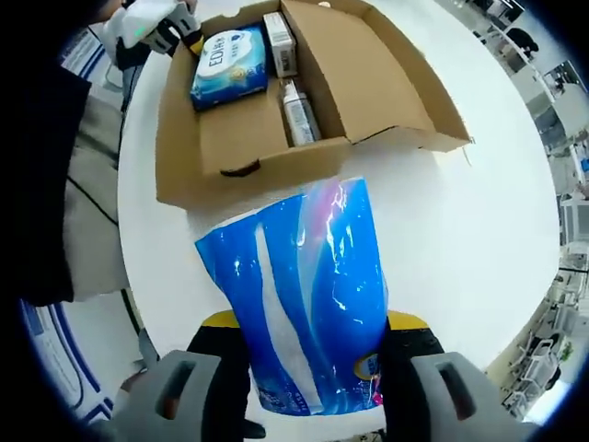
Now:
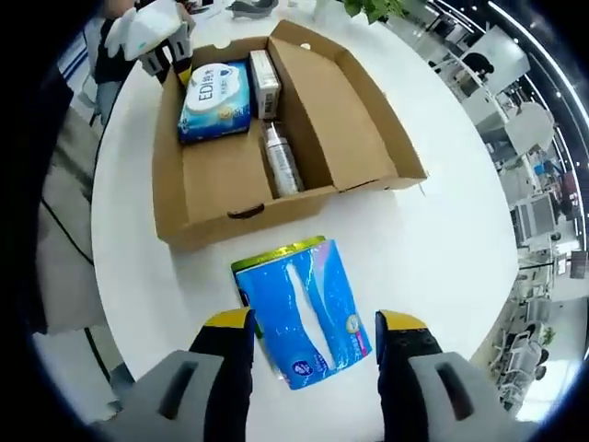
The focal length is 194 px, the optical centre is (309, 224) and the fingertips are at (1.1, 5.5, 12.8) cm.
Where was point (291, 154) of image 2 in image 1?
[310, 109]
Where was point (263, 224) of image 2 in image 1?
[271, 184]
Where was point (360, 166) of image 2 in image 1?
[380, 115]
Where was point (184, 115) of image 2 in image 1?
[196, 82]
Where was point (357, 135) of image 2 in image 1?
[385, 87]
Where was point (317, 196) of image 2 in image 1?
[325, 149]
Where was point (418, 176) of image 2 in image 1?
[460, 136]
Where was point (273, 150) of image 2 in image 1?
[289, 106]
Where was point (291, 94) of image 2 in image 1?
[304, 48]
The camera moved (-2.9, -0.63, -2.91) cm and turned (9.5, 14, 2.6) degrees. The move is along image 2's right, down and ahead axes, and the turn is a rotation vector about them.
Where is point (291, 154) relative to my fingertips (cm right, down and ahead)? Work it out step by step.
In image 1: (310, 109)
Lens distortion: significant, but it mostly cancels in the depth
With the camera's turn undone = (310, 109) rotated by (-9.5, -14, -2.6) degrees = (259, 147)
Disparity in x = 259 - 291 = -32 px
Pixels from centre = 259 - 309 = -50 px
Depth = (focal length * move right - pixels from centre * move ahead) / disparity = (194 * (-2.9) - (-50) * (-2.91)) / (-32) = (-562.6 - 145.5) / (-32) = -708.1 / (-32) = 22.1 cm
Right of the camera: about -2.2 cm
Down from the camera: about -8.4 cm
Offset = (right, down, depth) - fingertips = (-2.2, -8.4, 22.1) - (1.1, 5.5, 12.8) = (-3.3, -13.9, 9.3) cm
Would the fingertips close on that exact spot? no
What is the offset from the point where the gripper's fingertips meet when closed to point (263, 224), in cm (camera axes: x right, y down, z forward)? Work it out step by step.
In image 1: (271, 184)
Lens distortion: small
With the camera's turn undone = (271, 184) rotated by (-9.5, -14, -2.6) degrees = (218, 218)
Disparity in x = 218 - 263 = -45 px
Pixels from centre = 218 - 309 = -91 px
Depth = (focal length * move right - pixels from centre * move ahead) / disparity = (194 * (-2.9) - (-91) * (-2.91)) / (-45) = (-562.6 - 264.81) / (-45) = -827.41 / (-45) = 18.4 cm
Right of the camera: about -4.5 cm
Down from the camera: about -0.1 cm
Offset = (right, down, depth) - fingertips = (-4.5, -0.1, 18.4) - (1.1, 5.5, 12.8) = (-5.6, -5.6, 5.6) cm
Would the fingertips close on that exact spot? no
